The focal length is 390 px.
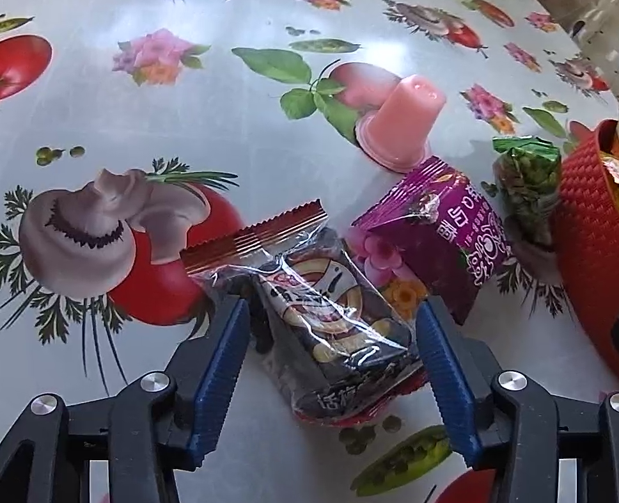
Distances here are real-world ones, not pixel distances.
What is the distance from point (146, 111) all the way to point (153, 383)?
150mm

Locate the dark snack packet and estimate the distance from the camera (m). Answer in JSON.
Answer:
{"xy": [332, 320], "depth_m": 0.129}

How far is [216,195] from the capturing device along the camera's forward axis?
0.170m

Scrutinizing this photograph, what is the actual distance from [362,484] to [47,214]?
6.56 inches

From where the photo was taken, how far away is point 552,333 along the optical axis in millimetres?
185

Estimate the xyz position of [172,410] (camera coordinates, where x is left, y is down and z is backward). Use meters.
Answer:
(0.029, 0.035, -0.077)

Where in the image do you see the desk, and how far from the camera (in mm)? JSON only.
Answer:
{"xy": [204, 13], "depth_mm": 234}

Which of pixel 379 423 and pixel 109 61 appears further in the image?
pixel 109 61

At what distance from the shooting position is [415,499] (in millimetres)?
130

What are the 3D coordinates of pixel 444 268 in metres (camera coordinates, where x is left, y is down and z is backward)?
(-0.056, 0.008, -0.157)

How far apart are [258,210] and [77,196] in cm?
8.2

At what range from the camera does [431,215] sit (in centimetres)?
15.1

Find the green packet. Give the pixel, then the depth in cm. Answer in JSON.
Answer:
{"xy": [527, 186], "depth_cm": 18.6}

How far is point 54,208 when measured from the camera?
0.143 m

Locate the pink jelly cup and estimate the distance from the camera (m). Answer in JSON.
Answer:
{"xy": [406, 122], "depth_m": 0.188}

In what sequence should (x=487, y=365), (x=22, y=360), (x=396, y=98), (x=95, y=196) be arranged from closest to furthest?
(x=487, y=365) → (x=22, y=360) → (x=95, y=196) → (x=396, y=98)

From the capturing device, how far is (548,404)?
0.067 meters

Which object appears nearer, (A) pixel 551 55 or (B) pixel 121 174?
(B) pixel 121 174

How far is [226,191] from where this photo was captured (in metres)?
0.172

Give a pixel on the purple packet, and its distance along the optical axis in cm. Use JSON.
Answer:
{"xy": [444, 234], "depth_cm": 15.1}

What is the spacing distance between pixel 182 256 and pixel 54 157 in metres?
0.084

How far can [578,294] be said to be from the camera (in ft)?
0.635
